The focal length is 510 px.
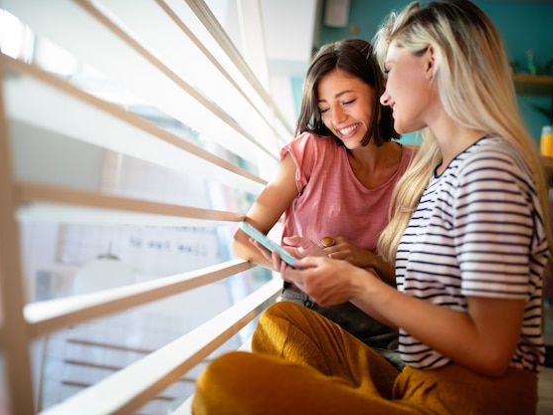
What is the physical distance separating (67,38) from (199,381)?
46cm

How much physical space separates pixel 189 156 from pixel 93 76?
103 inches

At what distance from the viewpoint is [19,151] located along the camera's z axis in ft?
9.70

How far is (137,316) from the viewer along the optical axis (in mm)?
3314

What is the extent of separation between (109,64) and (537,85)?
4.18 metres

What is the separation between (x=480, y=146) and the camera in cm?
79

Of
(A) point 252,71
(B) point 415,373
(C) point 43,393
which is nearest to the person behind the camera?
(B) point 415,373

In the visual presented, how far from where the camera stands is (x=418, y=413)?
2.35ft

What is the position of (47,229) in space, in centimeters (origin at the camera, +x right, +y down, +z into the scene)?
(-142, 14, 319)

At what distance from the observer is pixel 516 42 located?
4.27 m

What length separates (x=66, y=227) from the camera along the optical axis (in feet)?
10.6

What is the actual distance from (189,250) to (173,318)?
1.48ft

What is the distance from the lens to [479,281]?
2.27ft

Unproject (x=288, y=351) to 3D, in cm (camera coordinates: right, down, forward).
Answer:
(2, 27, 95)

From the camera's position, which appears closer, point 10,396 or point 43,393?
point 10,396

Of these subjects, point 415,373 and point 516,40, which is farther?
point 516,40

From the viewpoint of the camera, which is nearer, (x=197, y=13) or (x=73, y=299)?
(x=73, y=299)

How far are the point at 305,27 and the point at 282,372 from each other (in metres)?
2.58

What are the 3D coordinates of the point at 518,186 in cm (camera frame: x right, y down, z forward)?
(34, -3, 73)

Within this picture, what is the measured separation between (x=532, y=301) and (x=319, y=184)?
667 mm

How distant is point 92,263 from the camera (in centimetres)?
257

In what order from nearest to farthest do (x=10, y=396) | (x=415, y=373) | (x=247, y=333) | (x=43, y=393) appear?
(x=10, y=396)
(x=415, y=373)
(x=247, y=333)
(x=43, y=393)

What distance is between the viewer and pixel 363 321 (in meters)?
1.24
